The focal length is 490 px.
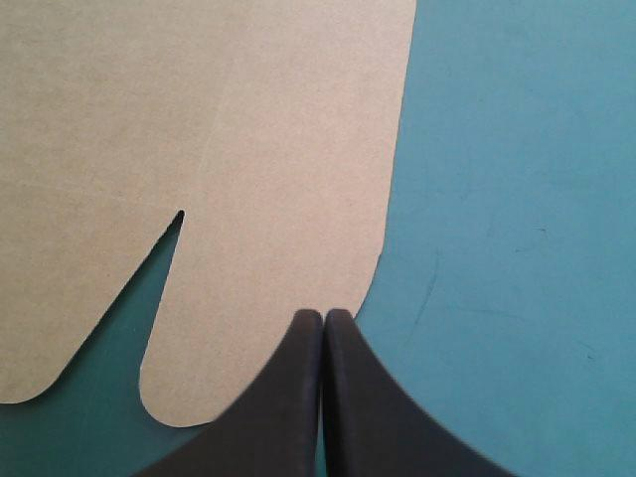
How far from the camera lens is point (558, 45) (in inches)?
11.75

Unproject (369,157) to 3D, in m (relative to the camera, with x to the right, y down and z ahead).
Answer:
(0.027, -0.030, 0.256)

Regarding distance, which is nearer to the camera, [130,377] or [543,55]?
[130,377]

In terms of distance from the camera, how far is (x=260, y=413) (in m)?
0.075

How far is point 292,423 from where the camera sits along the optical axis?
72 mm

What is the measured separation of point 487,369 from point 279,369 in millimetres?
160

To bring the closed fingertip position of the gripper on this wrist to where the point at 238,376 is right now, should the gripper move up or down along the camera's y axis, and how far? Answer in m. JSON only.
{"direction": "down", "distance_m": 0.036}

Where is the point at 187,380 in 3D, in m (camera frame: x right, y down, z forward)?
(-0.054, 0.069, 0.208)

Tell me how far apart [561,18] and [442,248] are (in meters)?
0.178

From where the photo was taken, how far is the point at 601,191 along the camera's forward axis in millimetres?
260

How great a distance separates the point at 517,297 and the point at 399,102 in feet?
0.392

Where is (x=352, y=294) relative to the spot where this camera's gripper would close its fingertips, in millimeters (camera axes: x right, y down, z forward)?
(15, 4, 102)

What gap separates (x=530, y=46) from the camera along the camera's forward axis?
0.297m

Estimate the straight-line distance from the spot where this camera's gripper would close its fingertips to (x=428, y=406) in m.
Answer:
0.111

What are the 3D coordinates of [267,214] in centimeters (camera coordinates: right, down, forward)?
(-2.4, -0.1, 24.0)

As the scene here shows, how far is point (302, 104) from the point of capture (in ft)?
0.877

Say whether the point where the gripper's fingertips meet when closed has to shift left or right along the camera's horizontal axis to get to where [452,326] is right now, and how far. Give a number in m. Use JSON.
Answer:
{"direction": "right", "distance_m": 0.061}

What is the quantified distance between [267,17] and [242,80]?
48 mm

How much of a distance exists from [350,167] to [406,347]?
0.093 metres

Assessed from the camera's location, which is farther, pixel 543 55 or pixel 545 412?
pixel 543 55

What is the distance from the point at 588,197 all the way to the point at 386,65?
0.428ft

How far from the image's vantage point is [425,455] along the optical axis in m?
0.064

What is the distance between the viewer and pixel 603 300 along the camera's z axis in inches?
9.29

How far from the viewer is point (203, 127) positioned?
0.255 metres
